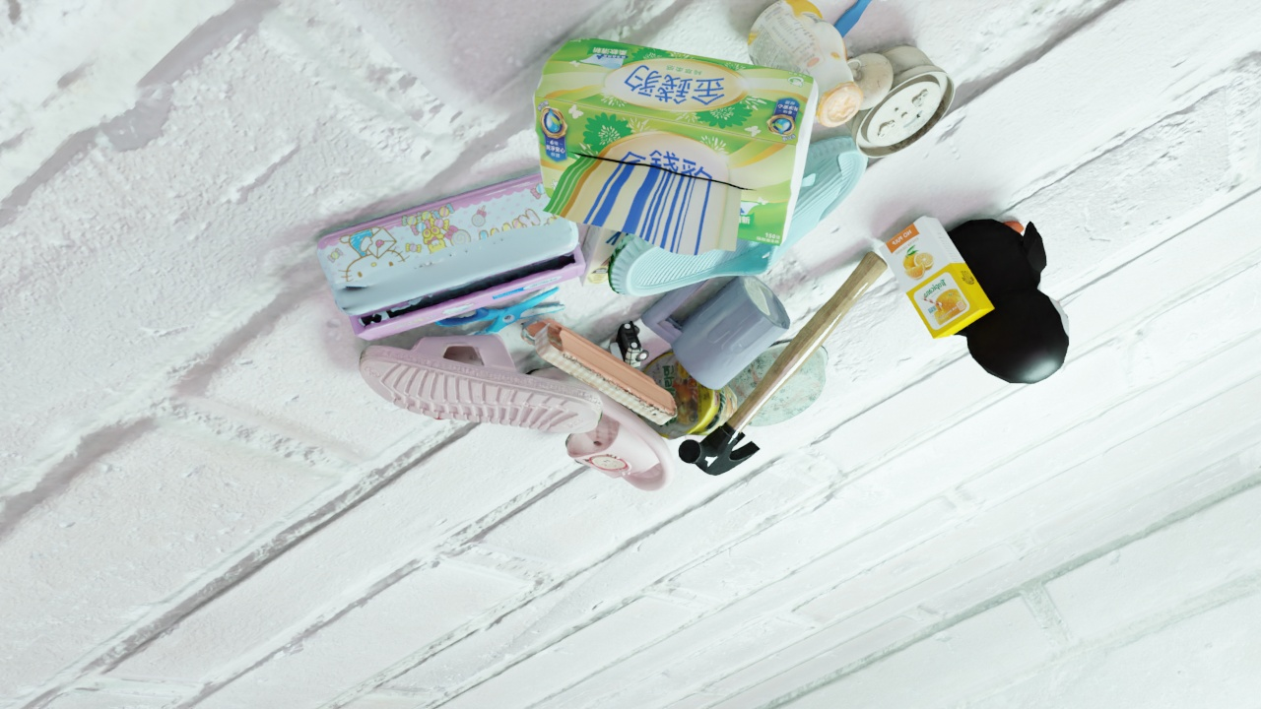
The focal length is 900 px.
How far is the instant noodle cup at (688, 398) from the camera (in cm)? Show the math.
Opposite edges: (643, 369), (734, 408)
Physical span ~ 11.7 cm
Span in the image = sqrt((734 - 643)**2 + (408 - 369)**2) = 99 px
Depth = focal length * physical span / span in the image = 900 * 11.7 / 99 = 106.4 cm
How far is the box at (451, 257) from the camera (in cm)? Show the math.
Opposite edges: (332, 296), (574, 223)
Physical span ~ 21.9 cm
Span in the image = sqrt((574 - 332)**2 + (296 - 223)**2) = 253 px
Depth = focal length * physical span / span in the image = 900 * 21.9 / 253 = 77.9 cm
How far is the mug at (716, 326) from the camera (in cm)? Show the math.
Opposite edges: (677, 361), (765, 284)
Physical span ~ 12.4 cm
Span in the image = sqrt((765 - 677)**2 + (361 - 284)**2) = 117 px
Depth = focal length * physical span / span in the image = 900 * 12.4 / 117 = 95.4 cm
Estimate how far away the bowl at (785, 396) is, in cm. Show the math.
Opposite edges: (736, 403), (827, 351)
Physical span ~ 13.2 cm
Span in the image = sqrt((827 - 736)**2 + (403 - 351)**2) = 105 px
Depth = focal length * physical span / span in the image = 900 * 13.2 / 105 = 113.1 cm
